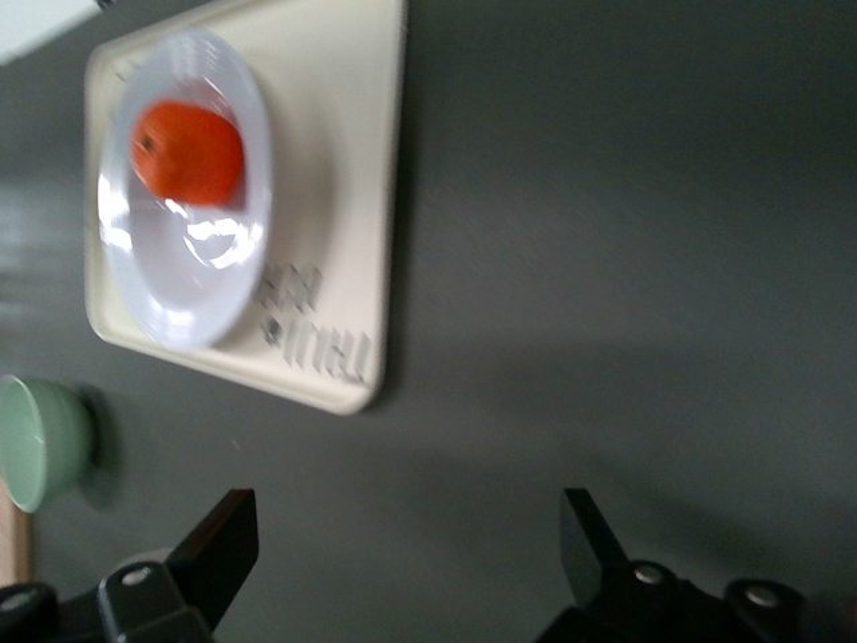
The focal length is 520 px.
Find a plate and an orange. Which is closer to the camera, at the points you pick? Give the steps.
Plate: pixel (188, 295), depth ≈ 42.1 cm
Orange: pixel (188, 152), depth ≈ 33.5 cm
Depths: 33.5 < 42.1
Answer: orange
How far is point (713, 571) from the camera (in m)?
0.214
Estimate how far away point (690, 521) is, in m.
0.218
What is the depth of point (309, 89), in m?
0.334
